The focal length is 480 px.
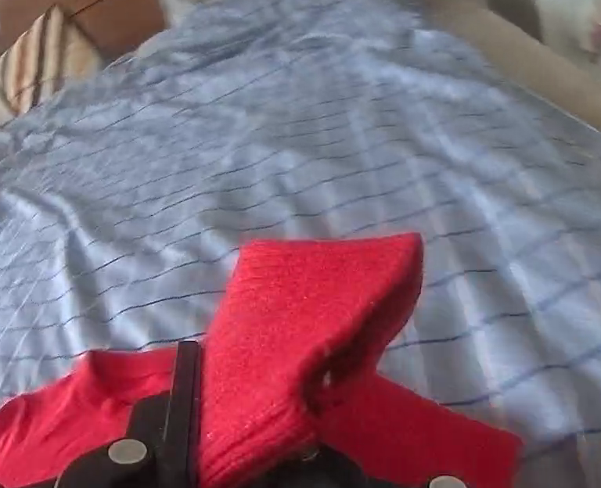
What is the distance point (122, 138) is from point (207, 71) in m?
0.264

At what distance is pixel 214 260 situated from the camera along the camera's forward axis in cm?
49.8

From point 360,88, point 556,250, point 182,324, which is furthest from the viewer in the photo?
point 360,88

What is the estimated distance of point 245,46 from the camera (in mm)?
1108

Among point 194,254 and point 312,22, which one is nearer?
point 194,254

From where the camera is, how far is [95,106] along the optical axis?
1.122m

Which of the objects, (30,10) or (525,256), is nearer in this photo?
(525,256)

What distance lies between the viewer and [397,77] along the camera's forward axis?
721mm

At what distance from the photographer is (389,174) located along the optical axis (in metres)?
0.527

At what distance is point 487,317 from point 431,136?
0.284 metres

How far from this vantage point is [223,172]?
0.663 m

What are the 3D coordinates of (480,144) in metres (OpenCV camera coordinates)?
(0.200, -0.105, 0.494)

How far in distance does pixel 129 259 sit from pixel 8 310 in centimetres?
20.2

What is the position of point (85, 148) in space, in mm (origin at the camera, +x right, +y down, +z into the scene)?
(-470, -212, 976)

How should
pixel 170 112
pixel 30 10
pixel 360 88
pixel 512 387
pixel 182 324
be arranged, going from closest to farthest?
pixel 512 387 → pixel 182 324 → pixel 360 88 → pixel 170 112 → pixel 30 10

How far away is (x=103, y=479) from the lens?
2.58 inches

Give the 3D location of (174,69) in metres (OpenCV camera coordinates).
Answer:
(-0.311, -0.451, 1.150)

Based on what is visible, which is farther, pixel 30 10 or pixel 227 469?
pixel 30 10

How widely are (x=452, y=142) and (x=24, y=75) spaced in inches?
62.55

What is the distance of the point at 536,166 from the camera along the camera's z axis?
16.77 inches

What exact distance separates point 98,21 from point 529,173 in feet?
5.192

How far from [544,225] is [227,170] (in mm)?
437

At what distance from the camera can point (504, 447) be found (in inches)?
9.04
